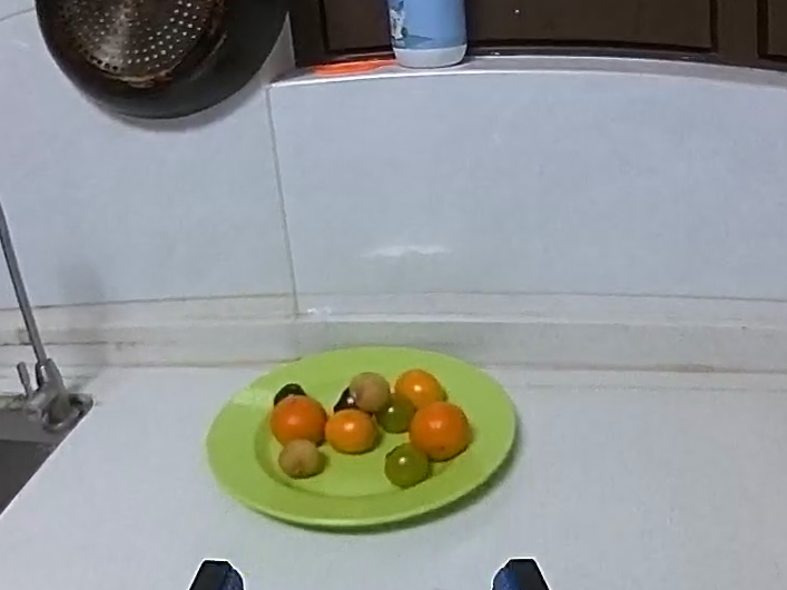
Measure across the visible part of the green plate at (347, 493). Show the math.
Actual span ≈ 21.7 cm
Edges: (207, 442), (514, 433)
Span in pixels = √((514 − 207)² + (442 − 433)²) = 307 px
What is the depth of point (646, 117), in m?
0.46
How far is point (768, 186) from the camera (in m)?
0.46
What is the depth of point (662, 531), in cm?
38.7
